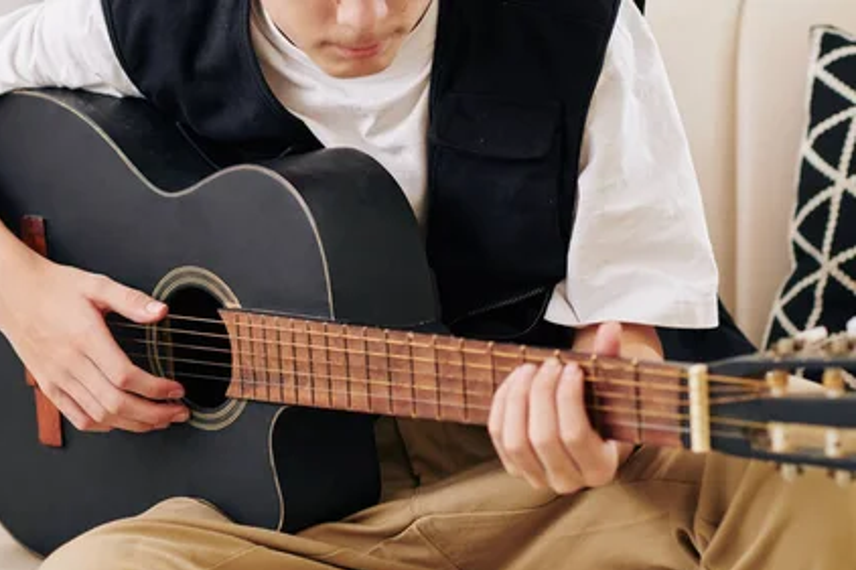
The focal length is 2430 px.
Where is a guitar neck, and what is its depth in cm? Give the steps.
Position in the image: (437, 376)
Endpoints: (234, 351), (688, 400)
Size in the image = sqrt((688 - 234)**2 + (400 - 351)**2) = 457 px
True size ~ 41.1 cm
Distance = focal length * true size / size in the image = 2430 * 41.1 / 457 = 218.5 cm
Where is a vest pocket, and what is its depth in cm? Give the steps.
Position in the image: (495, 197)
Endpoints: (489, 305), (497, 96)
Size in the image = sqrt((497 - 489)**2 + (305 - 96)**2) = 209 px
True size ~ 20.3 cm
Distance = focal length * true size / size in the image = 2430 * 20.3 / 209 = 236.0 cm
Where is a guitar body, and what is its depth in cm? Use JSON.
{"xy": [197, 270], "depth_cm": 236.4}
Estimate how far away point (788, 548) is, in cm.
215.0
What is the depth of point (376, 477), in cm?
237.7
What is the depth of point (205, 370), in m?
2.368
